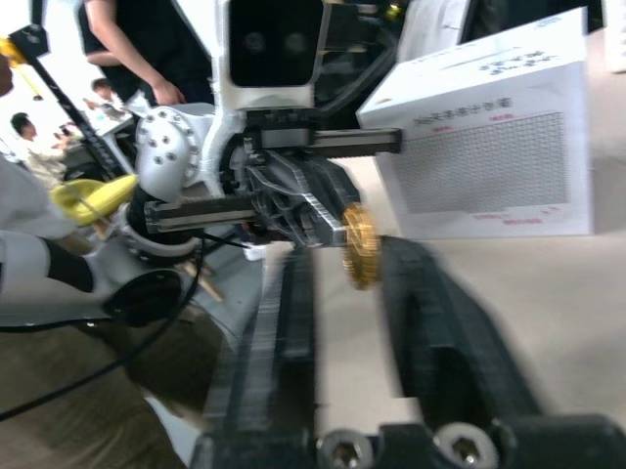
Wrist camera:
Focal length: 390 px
**Question:** Depth estimate for point (x=231, y=164), please. (Unit: centimetres)
**Answer:** 17.9

**Question:** How far is point (x=40, y=278) from me, looking through this camera? (Unit: centimetres)
**Answer:** 29.2

**Question:** For this image, determine the depth of point (x=214, y=179). (Unit: centimetres)
**Answer:** 18.8

**Question:** between point (x=571, y=173) and point (x=36, y=362) which is further from camera
**Answer:** point (x=36, y=362)

**Question:** How much distance separates the camera from point (x=611, y=170)? (Unit: centimetres)
**Answer:** 36.6

**Question:** how far is point (x=377, y=256) from point (x=611, y=170) in real life
(Unit: centimetres)
**Answer:** 39.4

